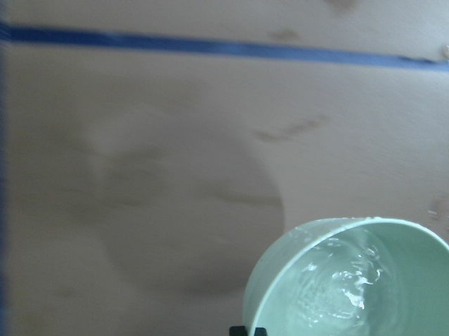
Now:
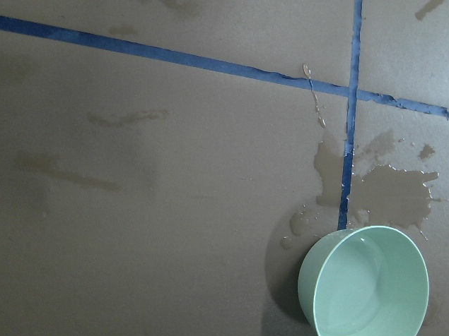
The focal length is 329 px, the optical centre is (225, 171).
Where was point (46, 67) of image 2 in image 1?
[219, 87]
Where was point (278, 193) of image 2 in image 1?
[423, 181]
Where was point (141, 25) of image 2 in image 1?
[300, 27]
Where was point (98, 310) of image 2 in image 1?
hidden
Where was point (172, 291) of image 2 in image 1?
hidden
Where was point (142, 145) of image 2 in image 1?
[309, 154]
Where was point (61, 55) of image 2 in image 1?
[232, 71]
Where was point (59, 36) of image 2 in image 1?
[228, 51]
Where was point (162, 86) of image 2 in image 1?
[323, 90]
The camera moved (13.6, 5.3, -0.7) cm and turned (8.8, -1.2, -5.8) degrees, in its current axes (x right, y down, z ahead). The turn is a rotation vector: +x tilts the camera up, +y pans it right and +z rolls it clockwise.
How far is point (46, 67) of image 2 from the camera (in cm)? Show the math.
Match in image 1: (219, 87)
Lens distortion: small
Corrected for the turn = (219, 87) rotated by (-8.8, 1.2, 5.8) degrees = (232, 139)
Disparity in x = 232 − 46 = 186 px
Pixels from centre = 232 − 225 = 7 px
Depth = (focal length × move right − pixels from centre × move ahead) ÷ disparity = (329 × 13.6 − 7 × (-0.7)) ÷ 186 = (4474.4 − (-4.9)) ÷ 186 = 4479.3 ÷ 186 = 24.1 cm
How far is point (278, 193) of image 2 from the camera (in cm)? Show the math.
Match in image 1: (423, 181)
Lens distortion: small
Corrected for the turn = (423, 181) rotated by (-8.8, 1.2, 5.8) degrees = (432, 254)
Disparity in x = 432 − 278 = 154 px
Pixels from centre = 432 − 225 = 207 px
Depth = (focal length × move right − pixels from centre × move ahead) ÷ disparity = (329 × 13.6 − 207 × (-0.7)) ÷ 154 = (4474.4 − (-144.9)) ÷ 154 = 4619.3 ÷ 154 = 30.0 cm
